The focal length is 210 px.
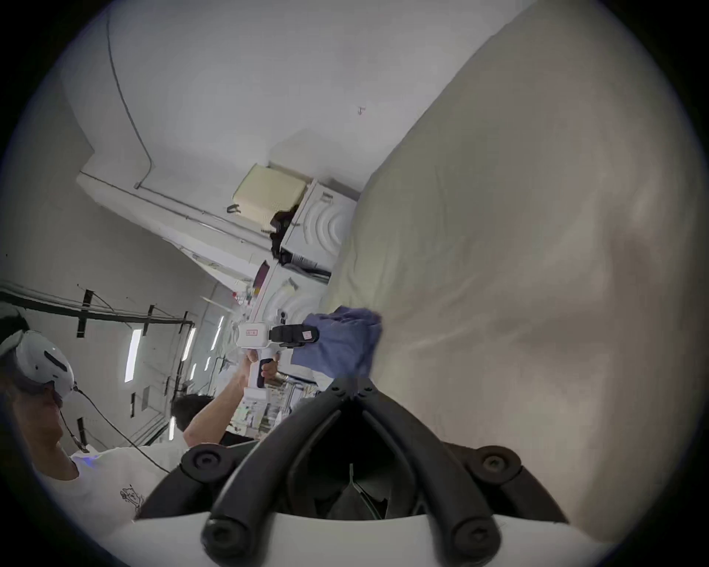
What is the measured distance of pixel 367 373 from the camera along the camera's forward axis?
364 mm

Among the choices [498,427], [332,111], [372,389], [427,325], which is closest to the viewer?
[372,389]

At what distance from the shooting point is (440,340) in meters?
0.235

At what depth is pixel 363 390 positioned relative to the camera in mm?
89

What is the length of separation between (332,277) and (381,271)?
61.6cm

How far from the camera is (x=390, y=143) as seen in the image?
1.026m

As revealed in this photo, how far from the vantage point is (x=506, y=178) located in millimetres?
200

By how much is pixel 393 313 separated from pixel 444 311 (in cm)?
12.8

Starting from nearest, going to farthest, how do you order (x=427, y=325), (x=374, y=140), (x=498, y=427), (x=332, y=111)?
1. (x=498, y=427)
2. (x=427, y=325)
3. (x=332, y=111)
4. (x=374, y=140)

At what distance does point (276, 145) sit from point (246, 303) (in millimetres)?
1130

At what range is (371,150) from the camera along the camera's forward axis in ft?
3.683

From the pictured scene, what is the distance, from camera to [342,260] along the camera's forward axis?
3.309 feet

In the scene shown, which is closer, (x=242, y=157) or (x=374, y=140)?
(x=374, y=140)

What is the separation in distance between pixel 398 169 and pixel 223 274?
306.1 cm

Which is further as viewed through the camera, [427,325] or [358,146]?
[358,146]

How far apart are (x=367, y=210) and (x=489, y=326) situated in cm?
82.8

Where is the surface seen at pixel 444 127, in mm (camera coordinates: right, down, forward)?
(244, -426, 436)

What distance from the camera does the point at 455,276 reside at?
25.1cm

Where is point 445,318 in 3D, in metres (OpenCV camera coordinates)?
(0.112, 0.042, 0.242)

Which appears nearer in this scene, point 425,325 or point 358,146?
point 425,325

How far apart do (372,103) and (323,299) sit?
1083mm

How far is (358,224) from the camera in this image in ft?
3.223

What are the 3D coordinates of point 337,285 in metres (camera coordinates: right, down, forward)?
(-0.071, 0.005, 0.889)
